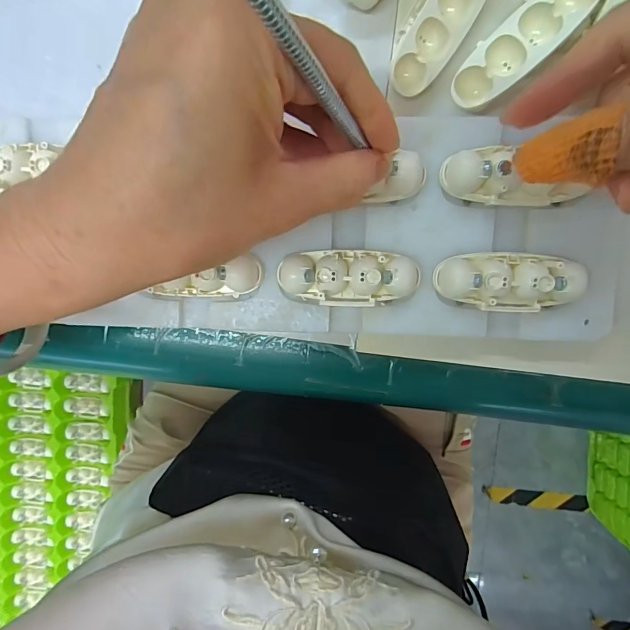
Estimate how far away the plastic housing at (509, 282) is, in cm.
18.5
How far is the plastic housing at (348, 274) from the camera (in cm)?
18.9
